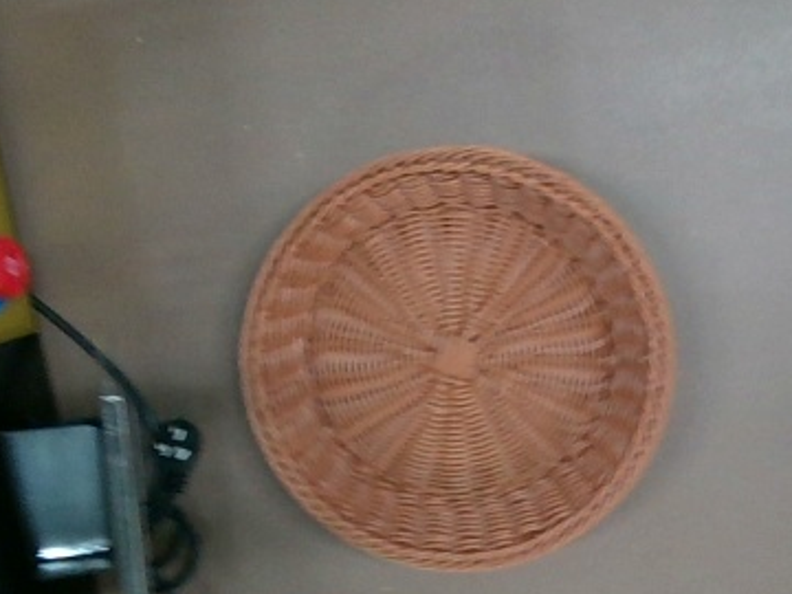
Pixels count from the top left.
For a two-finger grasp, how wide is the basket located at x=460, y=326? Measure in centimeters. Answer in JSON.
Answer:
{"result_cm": 29.3}
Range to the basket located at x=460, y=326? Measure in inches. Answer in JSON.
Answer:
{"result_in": 24.1}
